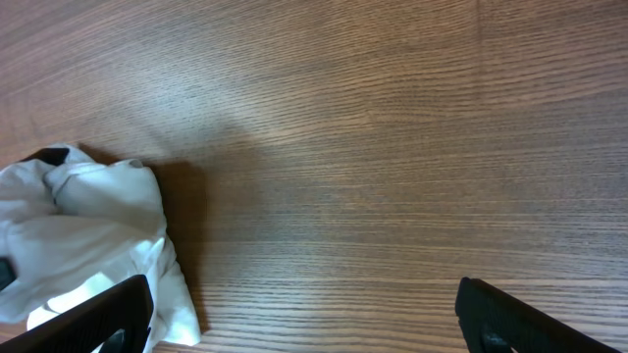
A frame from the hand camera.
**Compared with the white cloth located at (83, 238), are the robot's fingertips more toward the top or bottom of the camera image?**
Bottom.

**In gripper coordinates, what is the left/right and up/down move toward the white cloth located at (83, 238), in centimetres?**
16.5 centimetres left, then 6.5 centimetres down.

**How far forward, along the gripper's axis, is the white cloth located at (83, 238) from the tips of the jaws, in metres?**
Roughly 0.115 metres.

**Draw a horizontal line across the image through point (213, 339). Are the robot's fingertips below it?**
No.

